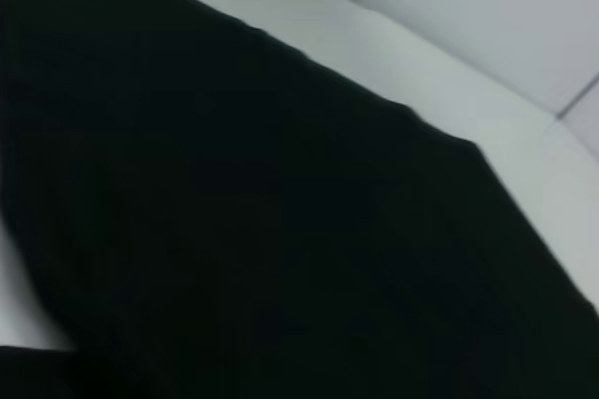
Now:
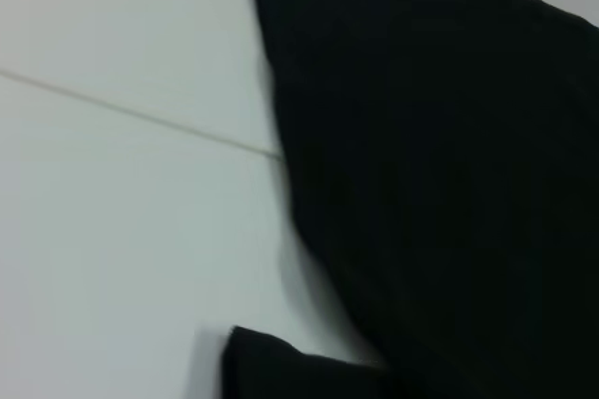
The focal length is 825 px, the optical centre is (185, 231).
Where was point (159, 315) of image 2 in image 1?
out of view
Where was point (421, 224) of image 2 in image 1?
[129, 217]
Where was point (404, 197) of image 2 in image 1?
[115, 192]
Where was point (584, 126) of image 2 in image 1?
[292, 144]
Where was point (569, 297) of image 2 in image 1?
[261, 289]
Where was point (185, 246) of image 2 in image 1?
out of view
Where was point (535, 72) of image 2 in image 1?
[253, 93]
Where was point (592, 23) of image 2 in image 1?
[310, 58]
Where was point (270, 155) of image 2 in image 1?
out of view
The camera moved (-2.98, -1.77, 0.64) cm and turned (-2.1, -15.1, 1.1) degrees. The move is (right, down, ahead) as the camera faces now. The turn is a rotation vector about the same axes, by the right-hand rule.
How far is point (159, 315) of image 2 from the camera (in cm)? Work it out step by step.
Match in image 1: out of view, so can't triangulate
Depth by eye ≈ 27.5 cm
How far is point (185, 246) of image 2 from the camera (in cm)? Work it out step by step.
Match in image 1: out of view, so can't triangulate
Depth by eye ≈ 30.4 cm
